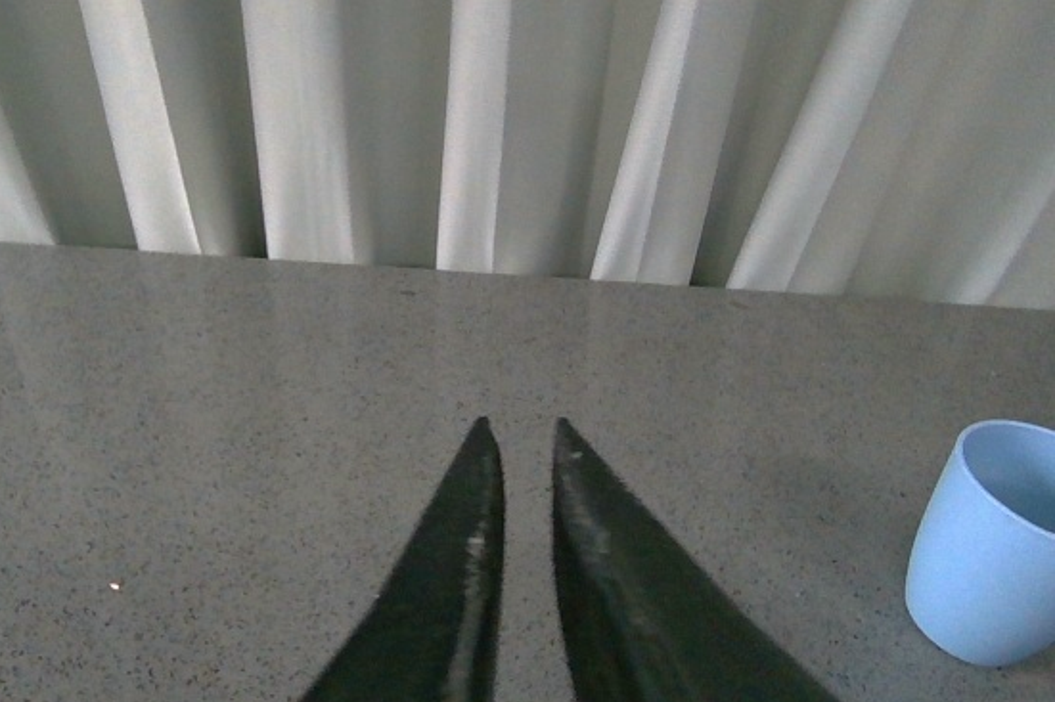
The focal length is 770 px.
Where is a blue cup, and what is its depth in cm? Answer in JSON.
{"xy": [987, 544], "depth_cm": 33.1}
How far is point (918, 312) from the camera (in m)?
0.637
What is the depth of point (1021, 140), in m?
0.575
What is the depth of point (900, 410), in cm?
52.7
